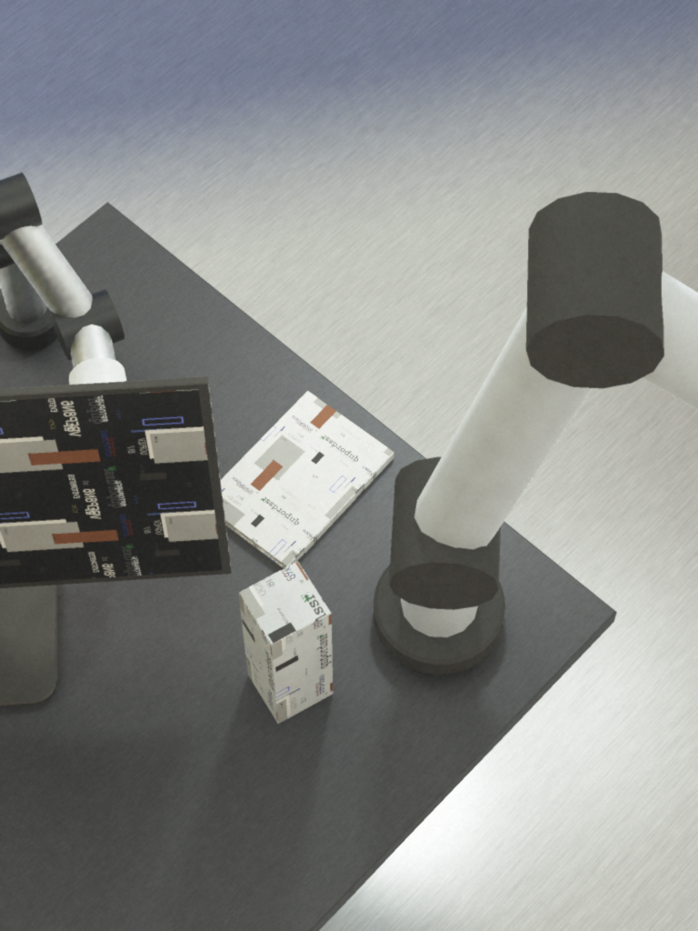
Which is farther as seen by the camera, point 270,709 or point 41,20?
point 41,20

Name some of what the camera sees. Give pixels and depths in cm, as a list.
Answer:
- box (287, 641): 189.7 cm

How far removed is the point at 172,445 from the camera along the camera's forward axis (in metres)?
1.77

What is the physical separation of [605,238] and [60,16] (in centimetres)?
236.6

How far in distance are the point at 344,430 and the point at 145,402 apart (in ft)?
1.81

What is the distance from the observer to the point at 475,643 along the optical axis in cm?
207.2

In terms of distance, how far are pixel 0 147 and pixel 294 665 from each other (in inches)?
72.21

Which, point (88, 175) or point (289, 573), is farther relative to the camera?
point (88, 175)

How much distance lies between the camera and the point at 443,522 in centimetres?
186.1

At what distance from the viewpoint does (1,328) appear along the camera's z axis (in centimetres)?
227.2

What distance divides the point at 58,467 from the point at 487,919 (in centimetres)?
131.3

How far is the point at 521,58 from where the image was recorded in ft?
11.85

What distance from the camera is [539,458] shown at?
1.74m

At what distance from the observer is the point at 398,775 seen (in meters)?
2.04

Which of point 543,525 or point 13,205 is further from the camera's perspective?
point 543,525

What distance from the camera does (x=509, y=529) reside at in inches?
85.74

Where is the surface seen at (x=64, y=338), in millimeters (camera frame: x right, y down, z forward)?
(-315, -141, 2143)

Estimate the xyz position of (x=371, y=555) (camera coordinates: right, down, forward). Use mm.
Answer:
(25, 101, 2162)
